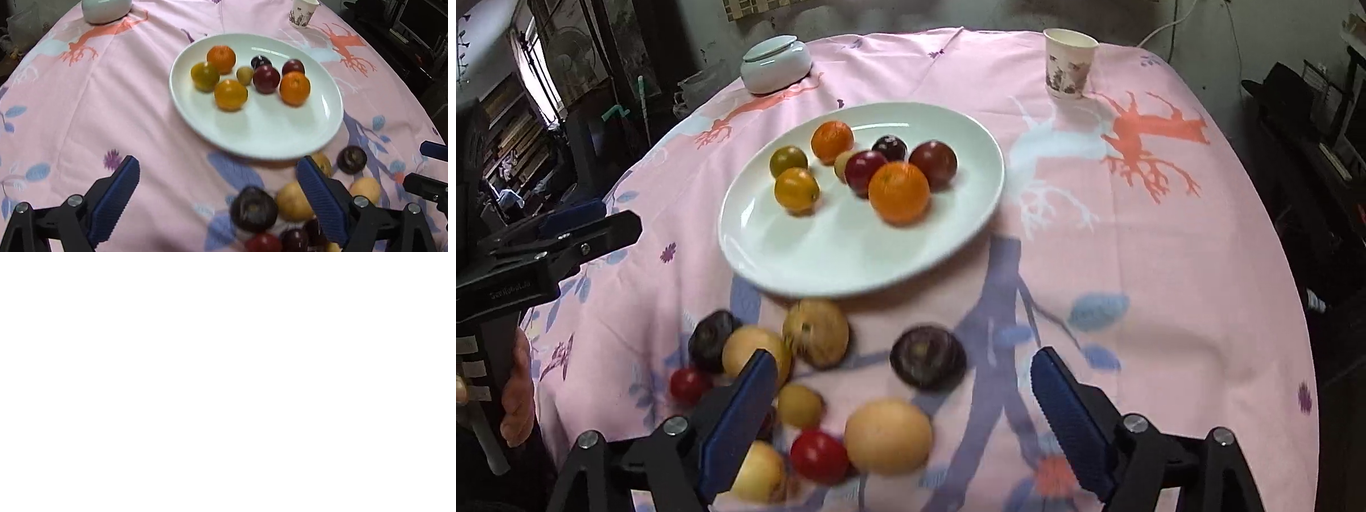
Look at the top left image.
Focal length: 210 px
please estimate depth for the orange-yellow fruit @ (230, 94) 267 millimeters
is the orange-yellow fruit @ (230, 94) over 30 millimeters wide yep
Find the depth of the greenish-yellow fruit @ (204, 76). 282 millimeters
